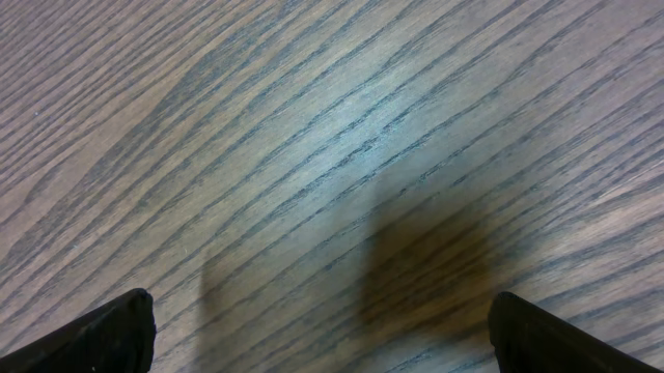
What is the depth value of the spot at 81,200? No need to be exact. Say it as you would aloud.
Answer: Fourteen centimetres.
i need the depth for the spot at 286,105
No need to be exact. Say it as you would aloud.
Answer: Thirteen centimetres.
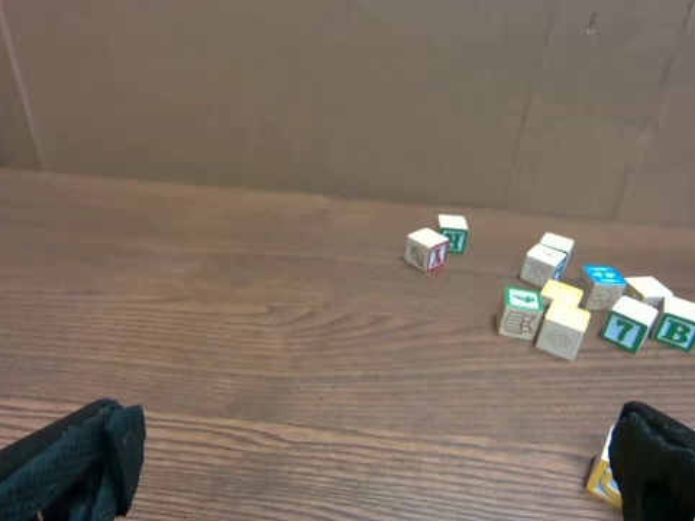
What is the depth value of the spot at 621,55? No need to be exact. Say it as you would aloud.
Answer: Fifty-one centimetres.
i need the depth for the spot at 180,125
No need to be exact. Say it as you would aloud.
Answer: Sixty-one centimetres.
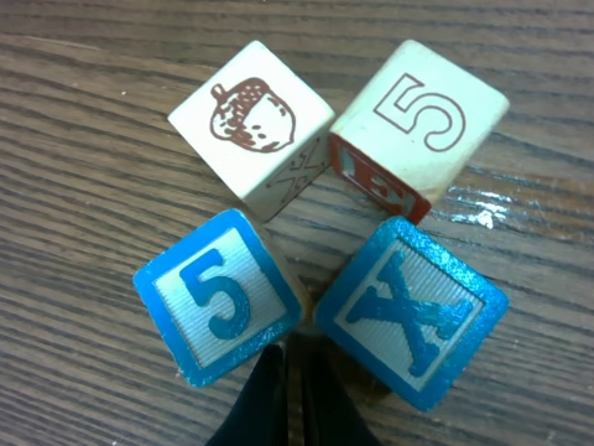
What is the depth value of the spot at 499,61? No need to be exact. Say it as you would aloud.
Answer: Twelve centimetres.
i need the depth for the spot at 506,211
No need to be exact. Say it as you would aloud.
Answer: Eleven centimetres.
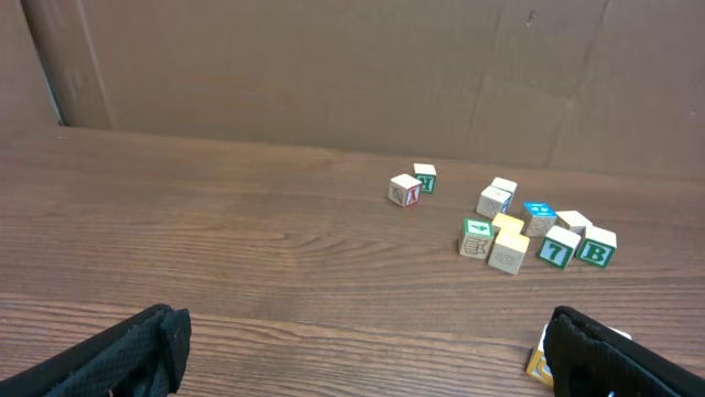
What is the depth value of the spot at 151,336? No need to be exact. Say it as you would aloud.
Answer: Eight centimetres.
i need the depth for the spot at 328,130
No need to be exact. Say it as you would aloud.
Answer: Sixty-two centimetres.
